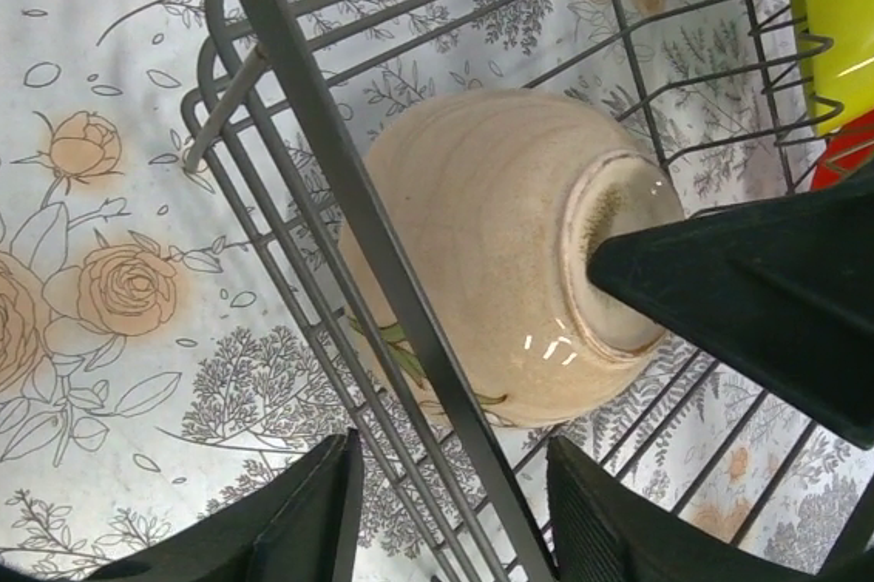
**Question:** The beige bowl at pixel (516, 178) to the left of the fingertips? (Y/N)
**Answer:** N

**Question:** Would the fingertips end up short of the beige bowl at pixel (516, 178) if the gripper moved forward exactly 2.8 cm? (Y/N)
**Answer:** Y

